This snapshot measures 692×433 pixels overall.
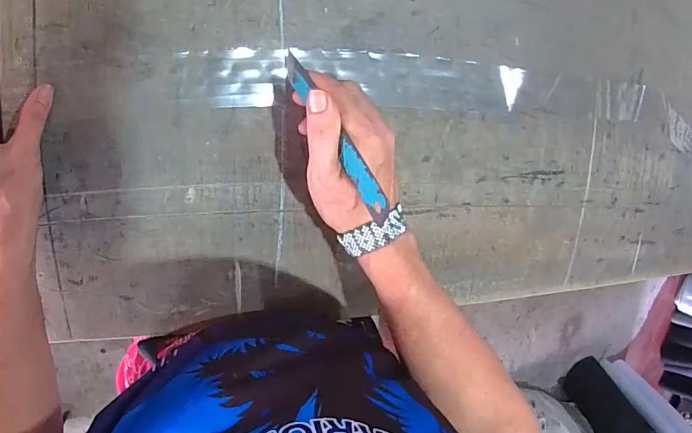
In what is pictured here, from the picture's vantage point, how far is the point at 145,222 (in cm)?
37.4

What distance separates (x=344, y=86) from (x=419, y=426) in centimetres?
24.6

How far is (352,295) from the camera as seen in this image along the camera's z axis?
0.467 meters

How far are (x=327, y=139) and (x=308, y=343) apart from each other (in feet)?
0.482

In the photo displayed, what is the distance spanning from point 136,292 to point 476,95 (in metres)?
0.389

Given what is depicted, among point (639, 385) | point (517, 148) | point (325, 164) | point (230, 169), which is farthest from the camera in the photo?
point (639, 385)

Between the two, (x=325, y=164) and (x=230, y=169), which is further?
(x=230, y=169)

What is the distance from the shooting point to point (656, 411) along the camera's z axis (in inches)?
68.72

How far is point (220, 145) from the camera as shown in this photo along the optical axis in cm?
37.6

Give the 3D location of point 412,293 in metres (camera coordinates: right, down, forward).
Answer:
(0.052, 0.058, 0.349)

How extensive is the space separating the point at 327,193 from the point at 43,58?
0.262m

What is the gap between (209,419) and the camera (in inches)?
10.05

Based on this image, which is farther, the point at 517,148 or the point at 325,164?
the point at 517,148

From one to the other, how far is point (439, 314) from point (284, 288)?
0.161m

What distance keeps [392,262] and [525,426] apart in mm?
174

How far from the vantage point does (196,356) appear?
0.348m

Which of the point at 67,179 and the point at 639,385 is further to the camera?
the point at 639,385

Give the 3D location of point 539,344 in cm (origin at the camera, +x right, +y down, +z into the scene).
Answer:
(87.3, 53.5, 184.2)

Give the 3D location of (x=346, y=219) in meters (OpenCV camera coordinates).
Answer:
(0.001, 0.002, 0.349)

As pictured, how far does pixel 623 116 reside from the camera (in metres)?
0.529

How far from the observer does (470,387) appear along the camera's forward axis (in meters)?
0.337

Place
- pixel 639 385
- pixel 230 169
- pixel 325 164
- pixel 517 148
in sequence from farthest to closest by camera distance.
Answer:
pixel 639 385
pixel 517 148
pixel 230 169
pixel 325 164

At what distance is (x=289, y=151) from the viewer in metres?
0.399
